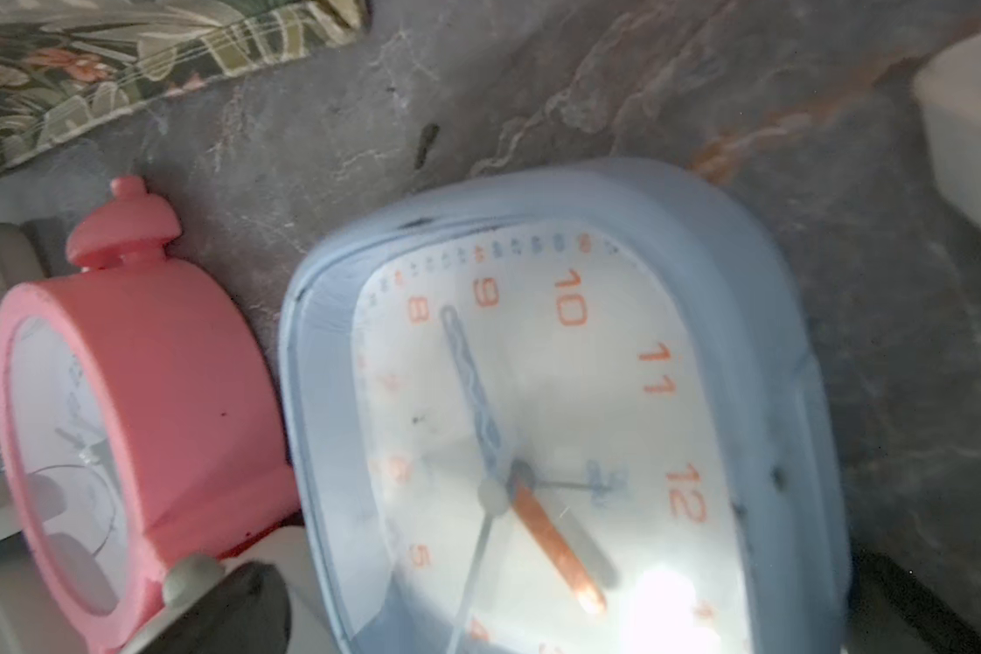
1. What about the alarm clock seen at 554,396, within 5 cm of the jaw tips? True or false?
True.
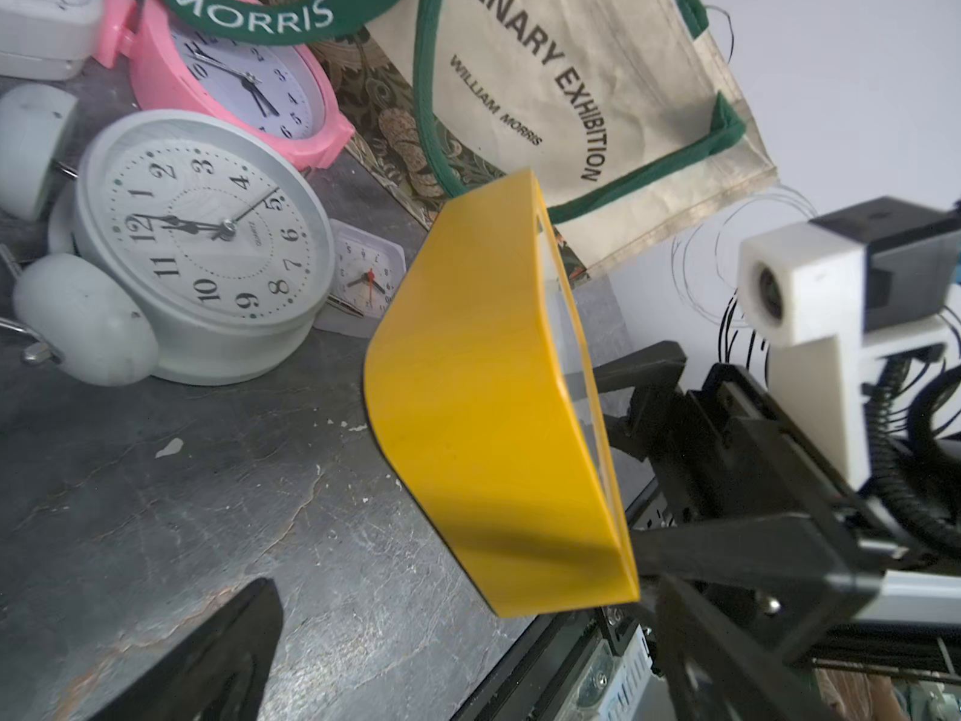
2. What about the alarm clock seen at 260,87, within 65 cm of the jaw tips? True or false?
True.
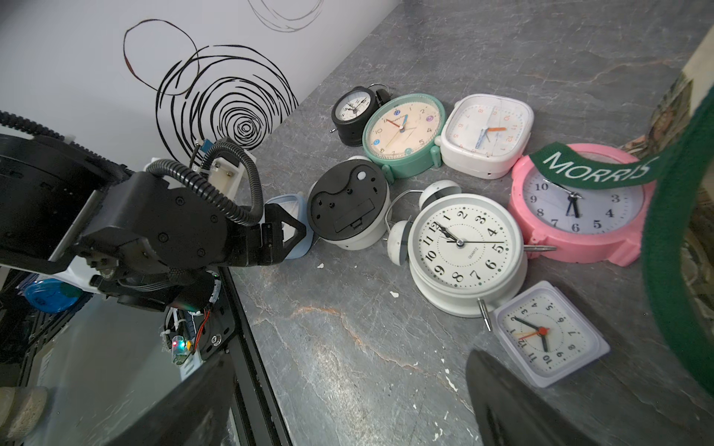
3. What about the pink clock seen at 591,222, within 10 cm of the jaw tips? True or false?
False.
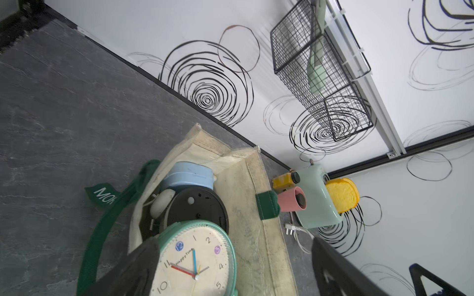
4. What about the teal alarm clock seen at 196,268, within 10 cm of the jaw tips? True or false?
False.
